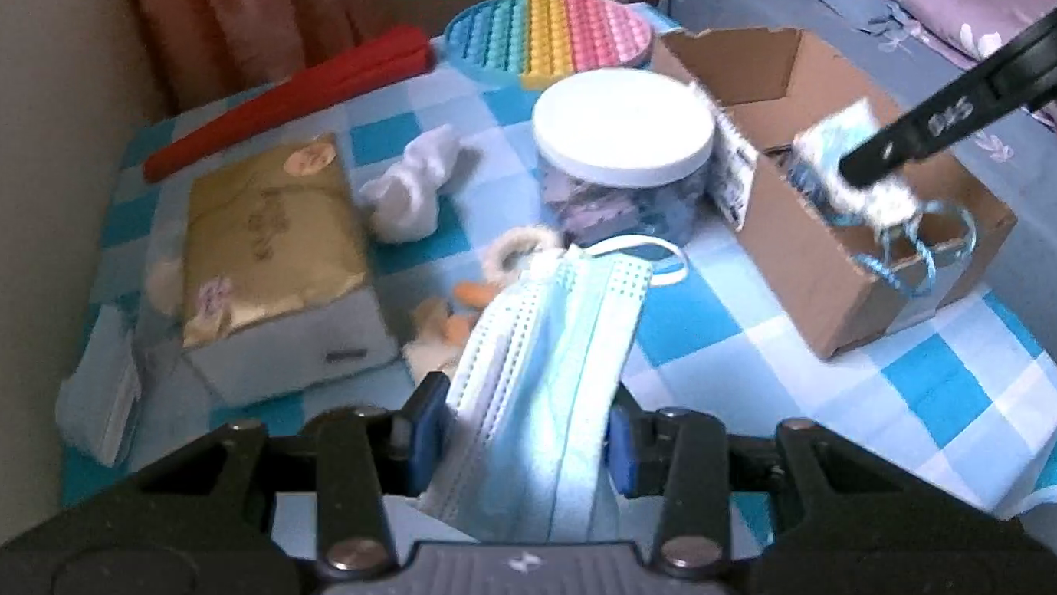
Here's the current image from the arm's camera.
> Turn the image a quarter turn counterclockwise. Which of the white-lidded jar or the pale blue face mask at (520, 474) would then be further left?
(A) the pale blue face mask
(B) the white-lidded jar
B
> Zoomed in at the bottom of this image and scrolling up, which of the white-lidded jar or the pale blue face mask comes into view first?
(A) the white-lidded jar
(B) the pale blue face mask
B
> Considering only the pale blue face mask and the white-lidded jar, is the pale blue face mask in the background or the foreground?
(A) the foreground
(B) the background
A
> If the two objects were actually the same size, which would look bigger in the image, the white-lidded jar or the pale blue face mask?
(A) the pale blue face mask
(B) the white-lidded jar
A
